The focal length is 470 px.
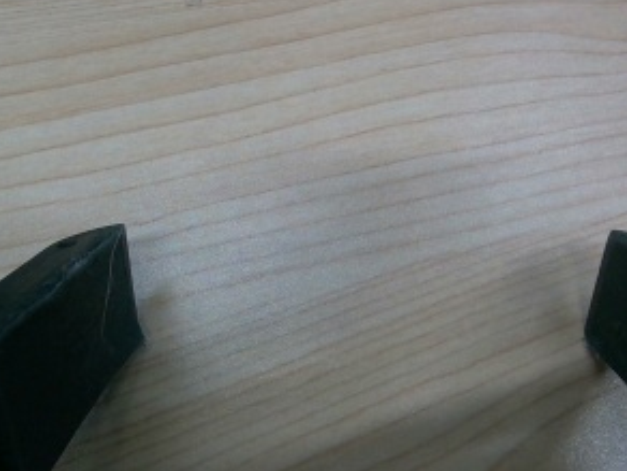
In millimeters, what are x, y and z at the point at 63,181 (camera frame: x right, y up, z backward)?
(-62, 13, -116)

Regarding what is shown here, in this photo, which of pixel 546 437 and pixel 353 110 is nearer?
pixel 546 437

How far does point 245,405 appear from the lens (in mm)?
95

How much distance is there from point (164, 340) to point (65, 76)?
8.2 centimetres

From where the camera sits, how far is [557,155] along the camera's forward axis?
11.6 cm

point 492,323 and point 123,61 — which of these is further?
point 123,61

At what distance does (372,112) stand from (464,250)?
4.3 cm

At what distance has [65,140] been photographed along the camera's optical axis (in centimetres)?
12.1

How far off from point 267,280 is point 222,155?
3.5 centimetres

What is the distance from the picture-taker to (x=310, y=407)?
9.4 centimetres

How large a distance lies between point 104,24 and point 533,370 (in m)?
0.15

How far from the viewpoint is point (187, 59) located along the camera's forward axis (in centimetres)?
13.1

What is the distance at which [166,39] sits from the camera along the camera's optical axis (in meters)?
0.13

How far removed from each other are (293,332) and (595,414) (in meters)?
0.06

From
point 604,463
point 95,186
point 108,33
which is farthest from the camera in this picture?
point 108,33

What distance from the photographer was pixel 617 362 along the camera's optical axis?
0.270 feet

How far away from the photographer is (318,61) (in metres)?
0.13

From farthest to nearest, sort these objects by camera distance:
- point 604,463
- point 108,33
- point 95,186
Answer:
1. point 108,33
2. point 95,186
3. point 604,463

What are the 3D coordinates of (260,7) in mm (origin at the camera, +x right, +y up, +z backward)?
(-16, 68, -139)

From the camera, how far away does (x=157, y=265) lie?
4.20 inches

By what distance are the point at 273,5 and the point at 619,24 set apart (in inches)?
4.00

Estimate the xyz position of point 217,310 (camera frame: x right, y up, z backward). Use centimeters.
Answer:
(-2.1, -1.6, -10.2)
